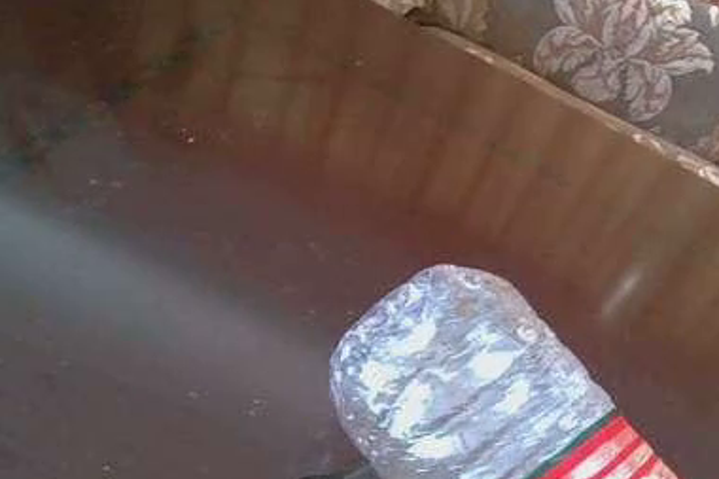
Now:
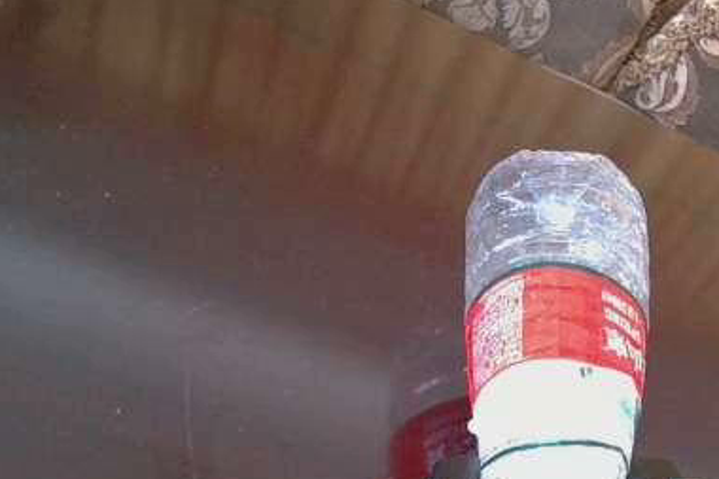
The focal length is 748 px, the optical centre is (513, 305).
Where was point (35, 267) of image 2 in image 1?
[295, 378]
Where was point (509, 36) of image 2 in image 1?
[630, 109]
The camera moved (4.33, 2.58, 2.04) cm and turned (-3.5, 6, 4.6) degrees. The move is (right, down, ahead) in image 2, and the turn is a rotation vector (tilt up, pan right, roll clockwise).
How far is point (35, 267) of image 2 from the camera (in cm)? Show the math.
Same point in image 1: (295, 378)
Lens distortion: small
Corrected for the turn = (295, 378) rotated by (3.5, -6, -4.6) degrees = (213, 355)
Disparity in x = 213 - 35 = 178 px
Pixels from centre = 213 - 513 = -300 px
Depth = (focal length * move right - pixels from centre * move ahead) / disparity = (748 * 4.33 - (-300) * 2.04) / 178 = (3238.84 - (-612)) / 178 = 3850.84 / 178 = 21.6 cm
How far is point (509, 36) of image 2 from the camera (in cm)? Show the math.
Same point in image 1: (630, 109)
Lens distortion: small
Corrected for the turn = (630, 109) rotated by (3.5, -6, -4.6) degrees = (534, 56)
Disparity in x = 534 - 509 = 25 px
Pixels from centre = 534 - 513 = 21 px
Depth = (focal length * move right - pixels from centre * move ahead) / disparity = (748 * 4.33 - 21 * 2.04) / 25 = (3238.84 - 42.84) / 25 = 3196 / 25 = 127.8 cm
